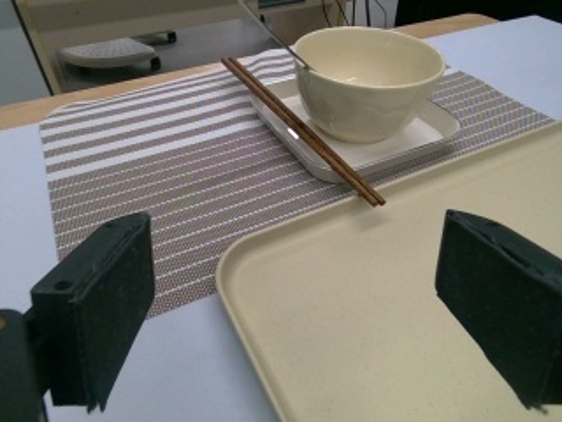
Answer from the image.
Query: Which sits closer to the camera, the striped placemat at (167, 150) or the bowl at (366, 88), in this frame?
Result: The bowl is closer to the camera.
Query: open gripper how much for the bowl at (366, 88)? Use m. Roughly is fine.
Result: 0.10 m wide.
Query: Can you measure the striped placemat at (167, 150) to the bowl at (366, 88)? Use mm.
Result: It's about 168 mm.
